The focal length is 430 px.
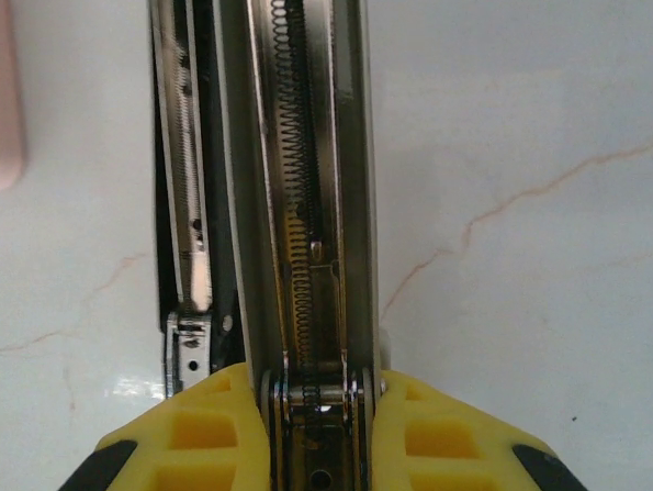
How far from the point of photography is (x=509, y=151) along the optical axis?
0.152 metres

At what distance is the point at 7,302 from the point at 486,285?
208 mm

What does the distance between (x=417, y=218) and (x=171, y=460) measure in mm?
122

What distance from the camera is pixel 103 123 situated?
0.566 feet

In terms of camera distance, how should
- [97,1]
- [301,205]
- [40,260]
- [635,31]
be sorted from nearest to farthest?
[301,205] < [635,31] < [97,1] < [40,260]

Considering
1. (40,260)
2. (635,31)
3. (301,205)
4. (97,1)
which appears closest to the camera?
(301,205)

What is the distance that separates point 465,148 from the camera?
154 mm

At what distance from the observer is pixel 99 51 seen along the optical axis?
0.168 meters

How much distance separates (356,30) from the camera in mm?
70

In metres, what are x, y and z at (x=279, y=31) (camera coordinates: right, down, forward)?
(-0.008, -0.036, 0.071)

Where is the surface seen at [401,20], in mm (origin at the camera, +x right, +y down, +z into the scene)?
(26, -79, 151)

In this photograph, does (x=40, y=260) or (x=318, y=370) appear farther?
(x=40, y=260)

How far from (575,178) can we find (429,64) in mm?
65

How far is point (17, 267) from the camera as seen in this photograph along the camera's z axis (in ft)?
0.619

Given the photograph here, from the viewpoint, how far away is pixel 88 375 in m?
0.192

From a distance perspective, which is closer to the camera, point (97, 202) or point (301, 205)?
point (301, 205)

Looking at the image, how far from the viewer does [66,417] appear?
0.197m

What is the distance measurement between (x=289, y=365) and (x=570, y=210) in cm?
12.2

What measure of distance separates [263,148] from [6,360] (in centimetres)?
19.9

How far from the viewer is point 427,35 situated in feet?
0.492

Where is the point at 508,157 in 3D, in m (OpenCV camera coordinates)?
(0.064, -0.031, 0.152)

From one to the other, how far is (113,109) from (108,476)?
0.155m

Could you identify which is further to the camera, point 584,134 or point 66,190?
point 66,190
